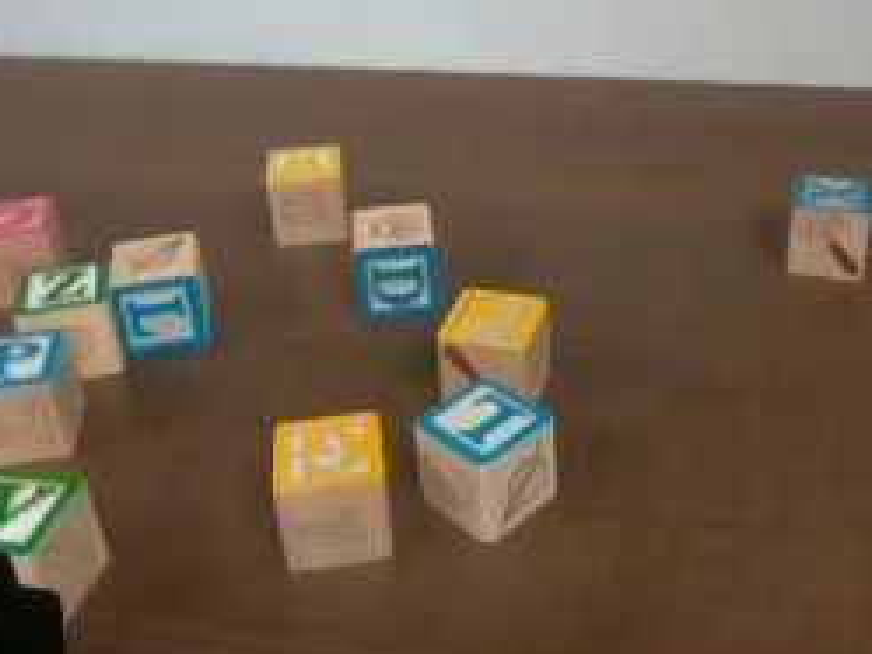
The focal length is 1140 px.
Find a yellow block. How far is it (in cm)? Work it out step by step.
Pixel: (323, 449)
Edges: (274, 460), (378, 446)
Apparent size = sqrt((378 - 274)**2 + (460 - 446)**2) = 105 px
True size ~ 3.0 cm
Distance = focal length * true size / apparent size = 1140 * 3.0 / 105 = 32.6 cm
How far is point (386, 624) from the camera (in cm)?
31.5
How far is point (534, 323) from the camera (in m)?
0.389
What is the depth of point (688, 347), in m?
0.432
